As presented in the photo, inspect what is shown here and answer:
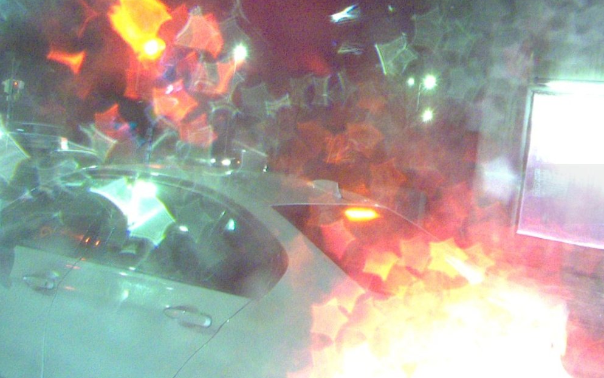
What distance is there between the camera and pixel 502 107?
429 inches

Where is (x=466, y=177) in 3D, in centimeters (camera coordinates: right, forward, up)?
(399, 1421, 28)

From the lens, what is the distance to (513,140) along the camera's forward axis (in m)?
10.8

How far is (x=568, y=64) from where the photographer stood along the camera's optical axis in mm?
10274

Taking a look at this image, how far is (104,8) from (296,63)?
160 feet

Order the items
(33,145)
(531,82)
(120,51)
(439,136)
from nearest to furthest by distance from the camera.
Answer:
(531,82), (439,136), (33,145), (120,51)

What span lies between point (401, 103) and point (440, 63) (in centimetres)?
382

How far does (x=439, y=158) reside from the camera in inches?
620

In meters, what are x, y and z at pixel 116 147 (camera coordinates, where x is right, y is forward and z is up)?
(-16.50, 55.16, 3.59)

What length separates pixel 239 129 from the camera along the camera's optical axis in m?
73.2

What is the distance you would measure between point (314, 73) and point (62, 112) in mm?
20791

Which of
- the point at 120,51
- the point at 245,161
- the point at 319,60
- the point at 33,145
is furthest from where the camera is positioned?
the point at 120,51

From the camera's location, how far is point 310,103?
29.2 m

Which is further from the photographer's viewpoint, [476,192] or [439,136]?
[439,136]

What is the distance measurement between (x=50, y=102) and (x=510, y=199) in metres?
48.2

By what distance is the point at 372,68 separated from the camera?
3635cm

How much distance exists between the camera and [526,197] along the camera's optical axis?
1052 centimetres

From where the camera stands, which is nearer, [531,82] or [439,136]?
[531,82]

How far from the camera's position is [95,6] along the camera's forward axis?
70287mm

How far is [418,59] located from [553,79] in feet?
95.5

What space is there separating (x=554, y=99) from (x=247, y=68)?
6754 centimetres

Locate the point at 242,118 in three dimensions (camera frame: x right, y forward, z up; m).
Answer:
(-7.61, 77.89, 8.80)

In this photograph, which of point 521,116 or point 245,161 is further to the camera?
point 245,161
